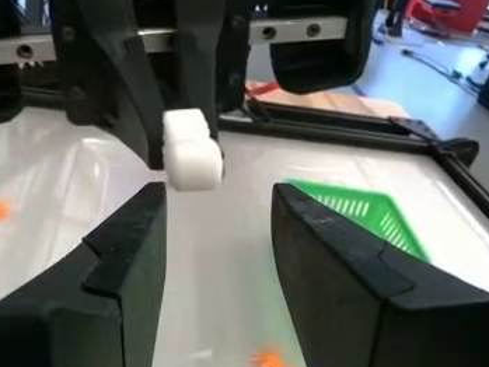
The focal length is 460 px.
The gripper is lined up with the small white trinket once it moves 0.9 cm to the left and 0.9 cm up.
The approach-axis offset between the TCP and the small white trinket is 1.7 cm.
